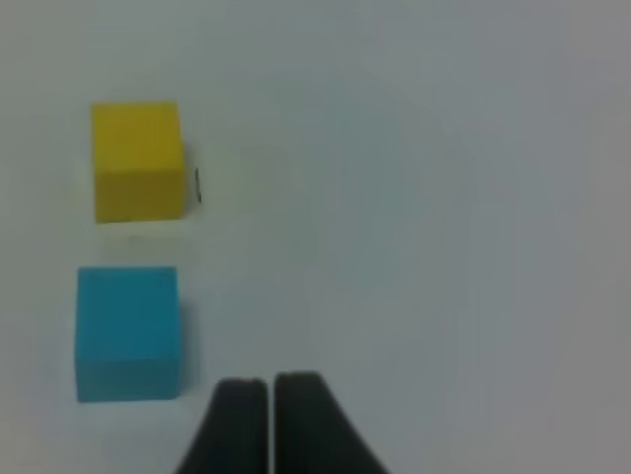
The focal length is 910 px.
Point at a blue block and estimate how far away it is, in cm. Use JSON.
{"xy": [129, 314], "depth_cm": 34.3}
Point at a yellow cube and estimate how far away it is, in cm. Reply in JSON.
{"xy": [139, 155], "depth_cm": 38.9}
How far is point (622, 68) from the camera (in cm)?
50.1
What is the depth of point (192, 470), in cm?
9.2
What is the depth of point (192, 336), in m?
0.380
